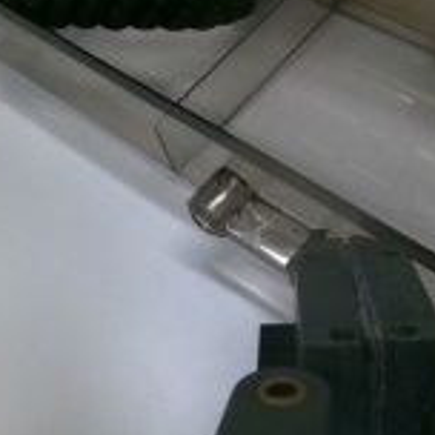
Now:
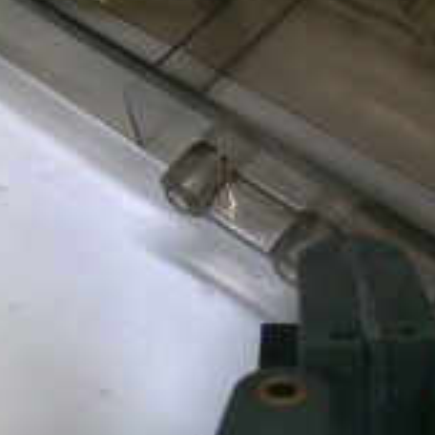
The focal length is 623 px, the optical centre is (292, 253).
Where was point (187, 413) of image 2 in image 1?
hidden
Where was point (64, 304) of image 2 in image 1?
hidden
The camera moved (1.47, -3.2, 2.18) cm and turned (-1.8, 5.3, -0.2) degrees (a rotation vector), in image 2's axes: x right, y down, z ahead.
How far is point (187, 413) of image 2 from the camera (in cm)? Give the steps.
Match in image 1: hidden, so can't triangulate
Depth ≈ 11.2 cm
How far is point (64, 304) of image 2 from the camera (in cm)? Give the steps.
Match in image 1: hidden, so can't triangulate
Depth ≈ 12.1 cm
